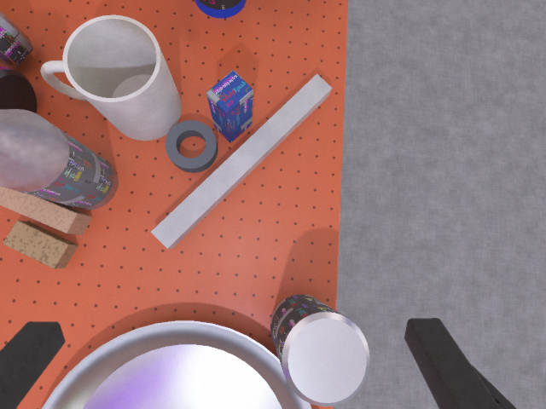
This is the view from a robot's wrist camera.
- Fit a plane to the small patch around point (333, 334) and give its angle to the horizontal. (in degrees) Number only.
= 0
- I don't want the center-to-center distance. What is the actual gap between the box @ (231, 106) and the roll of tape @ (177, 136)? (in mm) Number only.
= 8
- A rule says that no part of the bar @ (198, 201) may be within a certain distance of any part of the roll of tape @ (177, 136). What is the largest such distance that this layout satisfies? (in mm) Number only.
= 13
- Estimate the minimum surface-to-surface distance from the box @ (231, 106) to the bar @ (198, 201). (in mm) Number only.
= 15
